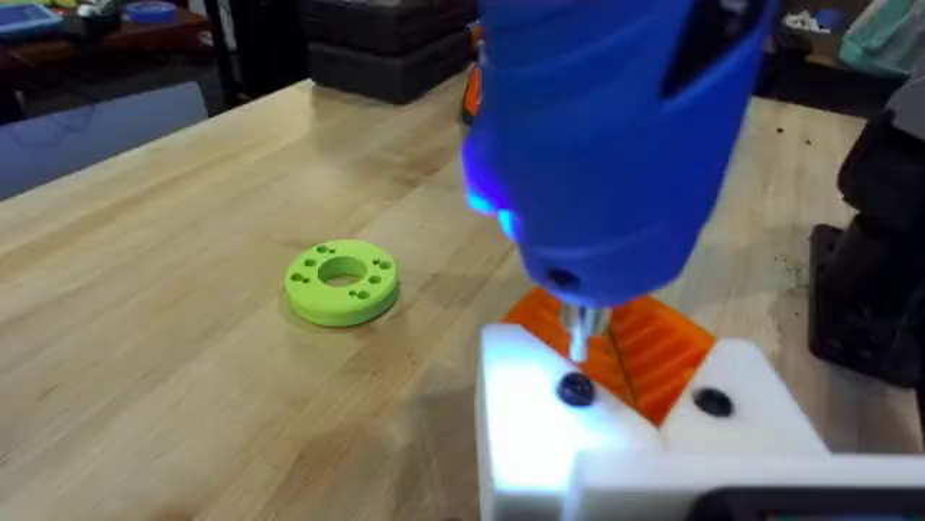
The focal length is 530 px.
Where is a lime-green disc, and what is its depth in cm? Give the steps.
Location: (341, 275)
Edge pixels: (285, 283), (396, 283)
Size in pixels = 396 - 285 = 111 px
Physical size: about 8.5 cm
Depth = focal length * physical size / size in pixels = 530 * 8.5 / 111 = 40.6 cm
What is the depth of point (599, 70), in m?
0.07
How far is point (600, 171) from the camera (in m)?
0.08
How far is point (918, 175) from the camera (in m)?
0.35
